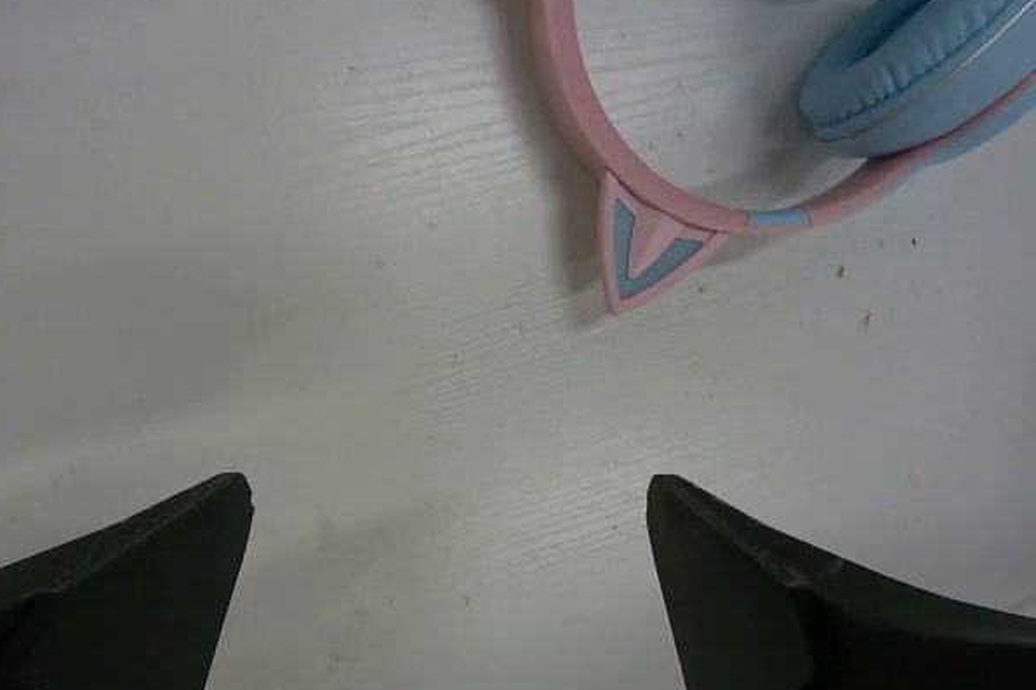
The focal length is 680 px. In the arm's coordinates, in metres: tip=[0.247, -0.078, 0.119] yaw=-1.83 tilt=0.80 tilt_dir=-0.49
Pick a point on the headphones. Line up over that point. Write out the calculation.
Headphones: at (929, 73)
Going straight down, the gripper lands at: (399, 421)
Error right in the image ~ 0.172 m
Error up in the image ~ 0.120 m
Image right, in the arm's axes = (cos(yaw), sin(yaw)) = (cos(-1.83), sin(-1.83)) = (-0.256, -0.967)
Image up, in the arm's axes = (-sin(yaw), cos(yaw)) = (0.967, -0.256)
Move = error right * image right + error up * image up = 0.172 * (-0.256, -0.967) + 0.120 * (0.967, -0.256) = (0.072, -0.197) m
Goal = tip + move = (0.247, -0.078) + (0.072, -0.197) = (0.319, -0.275) m
Length of the move = sqrt(0.072**2 + (-0.197)**2) = 0.210 m
Lined up to begin with (within 0.02 m)? 0.210 >= 0.02, so no
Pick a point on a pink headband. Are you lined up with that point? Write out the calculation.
Pink headband: at (659, 232)
Going straight down, the gripper lands at: (399, 421)
Error right in the image ~ 0.094 m
Error up in the image ~ 0.071 m
Image right, in the arm's axes = (cos(yaw), sin(yaw)) = (cos(-1.83), sin(-1.83)) = (-0.256, -0.967)
Image up, in the arm's axes = (-sin(yaw), cos(yaw)) = (0.967, -0.256)
Move = error right * image right + error up * image up = 0.094 * (-0.256, -0.967) + 0.071 * (0.967, -0.256) = (0.045, -0.109) m
Goal = tip + move = (0.247, -0.078) + (0.045, -0.109) = (0.292, -0.187) m
Length of the move = sqrt(0.045**2 + (-0.109)**2) = 0.118 m
Lined up (within 0.02 m)? 0.118 >= 0.02, so no
